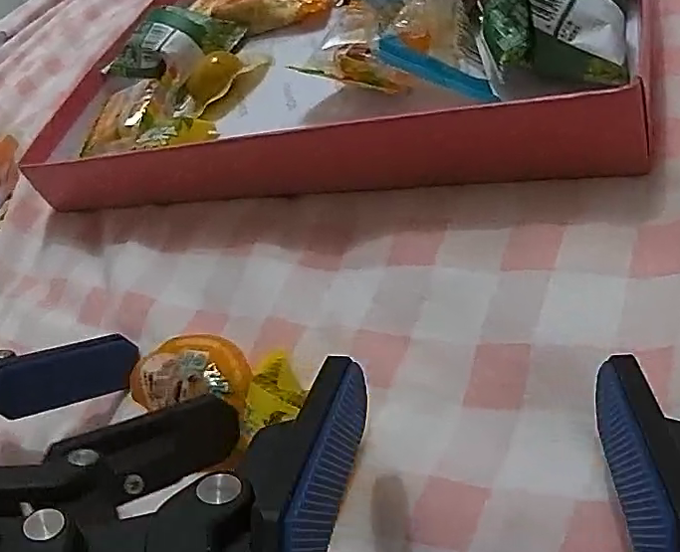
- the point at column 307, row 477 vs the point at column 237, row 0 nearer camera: point at column 307, row 477
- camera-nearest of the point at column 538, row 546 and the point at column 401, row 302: point at column 538, row 546
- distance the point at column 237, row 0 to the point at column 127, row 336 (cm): 18.4
